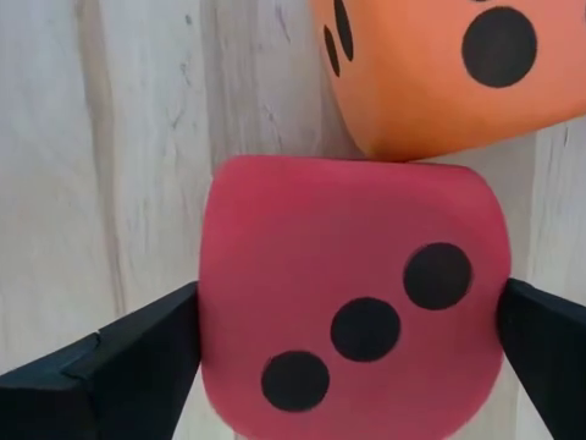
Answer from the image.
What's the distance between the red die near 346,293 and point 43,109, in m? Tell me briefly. Estimated: 0.123 metres.
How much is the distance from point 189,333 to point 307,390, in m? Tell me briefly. roughly 0.033 metres
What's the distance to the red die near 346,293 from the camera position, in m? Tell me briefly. The red die near 346,293 sits about 0.094 metres away.
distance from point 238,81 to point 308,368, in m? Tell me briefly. About 0.096 metres, straight-line.
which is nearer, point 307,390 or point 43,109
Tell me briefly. Closer: point 307,390
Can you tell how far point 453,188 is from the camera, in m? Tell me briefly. Approximately 0.093 metres.
